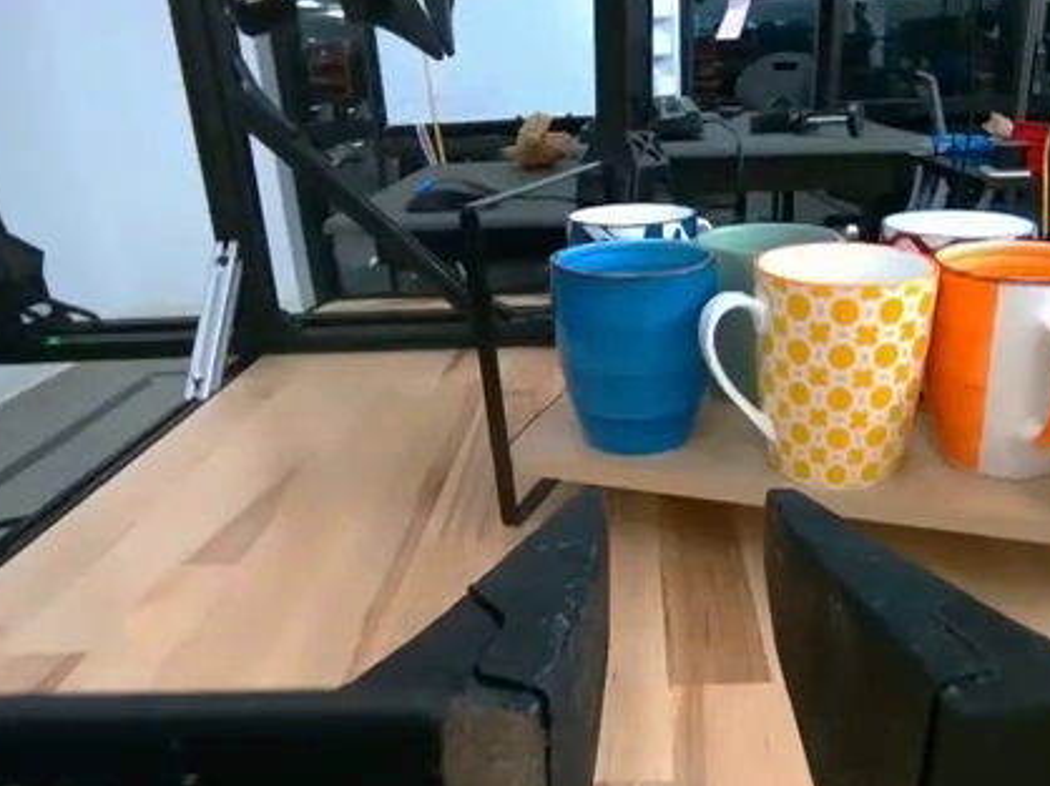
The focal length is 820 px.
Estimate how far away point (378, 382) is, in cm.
68.8
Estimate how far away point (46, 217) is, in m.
3.094
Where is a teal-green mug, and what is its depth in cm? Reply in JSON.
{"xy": [734, 264], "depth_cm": 45.6}
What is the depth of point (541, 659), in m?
0.062
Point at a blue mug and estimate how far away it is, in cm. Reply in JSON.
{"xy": [634, 285], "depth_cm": 38.9}
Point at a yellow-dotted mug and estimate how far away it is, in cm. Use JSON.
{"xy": [840, 305], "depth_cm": 35.2}
